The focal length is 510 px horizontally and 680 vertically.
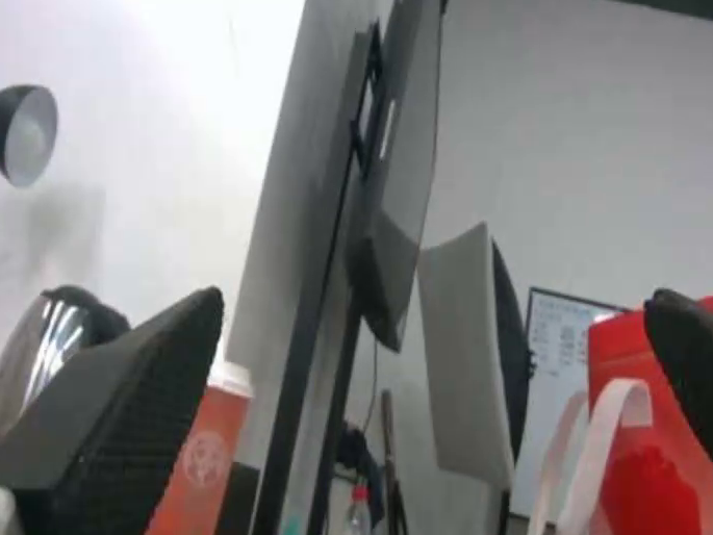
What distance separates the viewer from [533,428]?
2.459 metres

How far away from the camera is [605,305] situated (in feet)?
8.248

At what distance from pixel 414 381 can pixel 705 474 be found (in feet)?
8.674

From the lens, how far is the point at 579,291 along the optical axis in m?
2.620

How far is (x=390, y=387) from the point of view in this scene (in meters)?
2.894

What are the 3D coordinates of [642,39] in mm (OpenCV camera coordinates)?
(1662, -997, 2870)

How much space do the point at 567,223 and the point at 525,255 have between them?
0.271m

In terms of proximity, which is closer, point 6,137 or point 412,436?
point 6,137

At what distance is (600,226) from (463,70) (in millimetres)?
1039

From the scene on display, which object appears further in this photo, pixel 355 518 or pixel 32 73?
pixel 355 518

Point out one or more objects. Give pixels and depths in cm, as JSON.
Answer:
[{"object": "cup", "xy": [187, 513], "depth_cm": 43.4}]

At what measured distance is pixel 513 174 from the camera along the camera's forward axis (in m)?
2.823

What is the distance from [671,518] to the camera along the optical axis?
0.290 meters

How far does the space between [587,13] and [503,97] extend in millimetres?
640

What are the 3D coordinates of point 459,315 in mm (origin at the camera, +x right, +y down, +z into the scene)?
(370, 130, 1789)

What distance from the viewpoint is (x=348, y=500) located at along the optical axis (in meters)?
1.780

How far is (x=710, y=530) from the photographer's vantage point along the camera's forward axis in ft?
0.874

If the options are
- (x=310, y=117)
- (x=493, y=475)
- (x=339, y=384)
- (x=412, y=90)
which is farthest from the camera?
(x=493, y=475)
